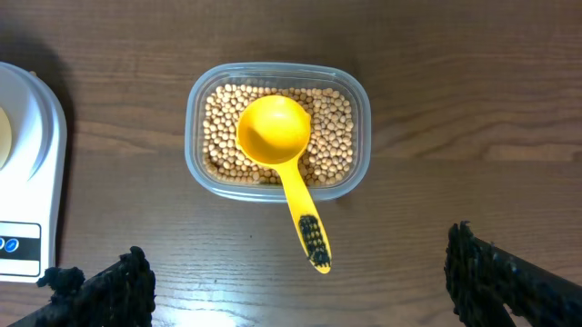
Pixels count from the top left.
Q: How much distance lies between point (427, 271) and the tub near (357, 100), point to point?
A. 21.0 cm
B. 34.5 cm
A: A. 21.0 cm
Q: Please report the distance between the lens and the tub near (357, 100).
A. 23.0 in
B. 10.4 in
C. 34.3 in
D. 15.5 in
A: B. 10.4 in
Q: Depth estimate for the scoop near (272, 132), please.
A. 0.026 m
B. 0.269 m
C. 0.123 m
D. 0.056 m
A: B. 0.269 m
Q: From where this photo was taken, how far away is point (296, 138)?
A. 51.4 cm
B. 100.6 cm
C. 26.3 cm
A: C. 26.3 cm
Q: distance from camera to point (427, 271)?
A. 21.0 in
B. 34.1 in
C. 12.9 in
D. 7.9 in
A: C. 12.9 in
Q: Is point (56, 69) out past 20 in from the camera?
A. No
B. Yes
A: A. No
